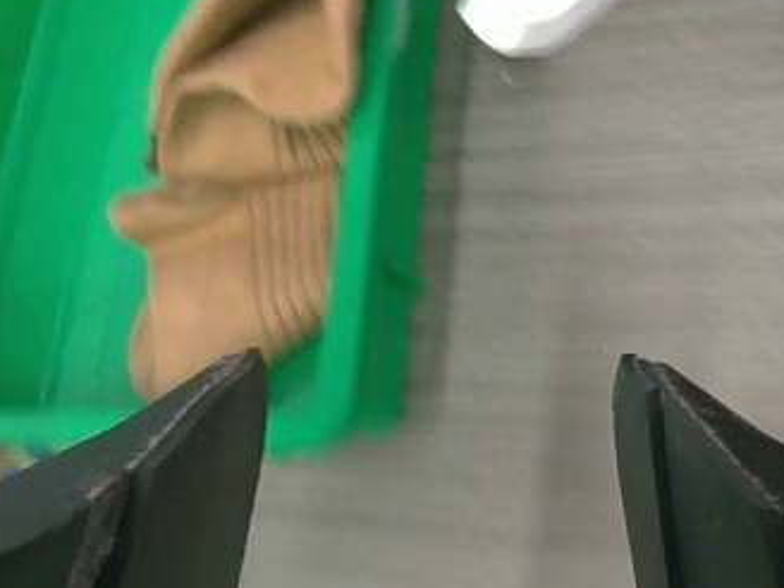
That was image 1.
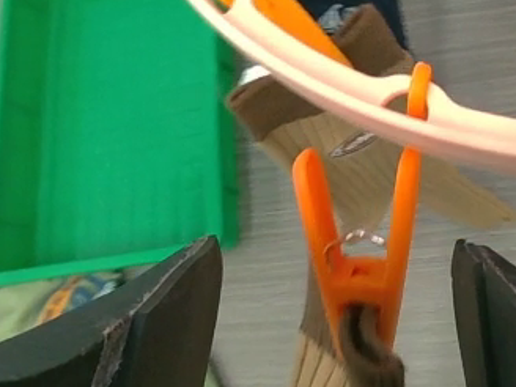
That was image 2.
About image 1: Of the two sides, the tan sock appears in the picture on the left.
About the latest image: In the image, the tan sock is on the right.
